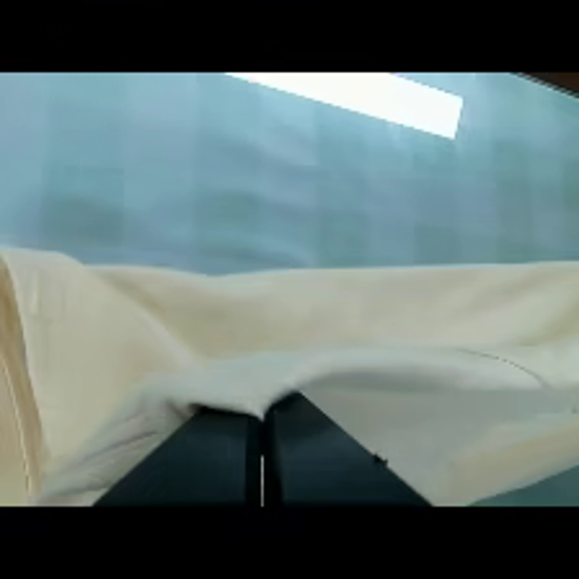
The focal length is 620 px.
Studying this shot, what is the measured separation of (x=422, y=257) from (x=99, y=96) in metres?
0.218

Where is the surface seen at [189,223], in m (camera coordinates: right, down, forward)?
(-0.042, -0.040, 0.325)

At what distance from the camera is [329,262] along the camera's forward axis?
367 mm

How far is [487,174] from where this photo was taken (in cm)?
44.5

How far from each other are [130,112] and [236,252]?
0.091 metres

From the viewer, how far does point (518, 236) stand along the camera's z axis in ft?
1.476

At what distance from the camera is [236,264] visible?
33.4cm

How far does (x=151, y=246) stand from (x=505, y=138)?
0.294 m

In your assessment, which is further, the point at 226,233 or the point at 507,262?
the point at 507,262

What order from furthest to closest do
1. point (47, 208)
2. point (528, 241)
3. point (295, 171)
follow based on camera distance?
point (528, 241) → point (295, 171) → point (47, 208)

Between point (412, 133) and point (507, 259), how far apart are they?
0.114 metres

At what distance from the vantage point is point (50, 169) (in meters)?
0.295

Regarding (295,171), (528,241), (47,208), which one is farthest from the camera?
(528,241)

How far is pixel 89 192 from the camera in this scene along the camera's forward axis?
11.91 inches

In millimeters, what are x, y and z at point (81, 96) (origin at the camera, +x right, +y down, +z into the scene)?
(-94, -102, 311)

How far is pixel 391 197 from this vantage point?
397 mm

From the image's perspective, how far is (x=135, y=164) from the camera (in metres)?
0.317

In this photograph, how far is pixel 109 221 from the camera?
305 millimetres

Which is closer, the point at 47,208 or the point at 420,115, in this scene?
the point at 47,208

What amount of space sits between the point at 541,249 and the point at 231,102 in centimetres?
25.8

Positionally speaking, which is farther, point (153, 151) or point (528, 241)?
point (528, 241)

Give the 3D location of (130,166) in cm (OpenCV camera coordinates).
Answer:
(-7.1, -6.7, 31.5)

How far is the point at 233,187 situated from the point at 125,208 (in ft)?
0.209
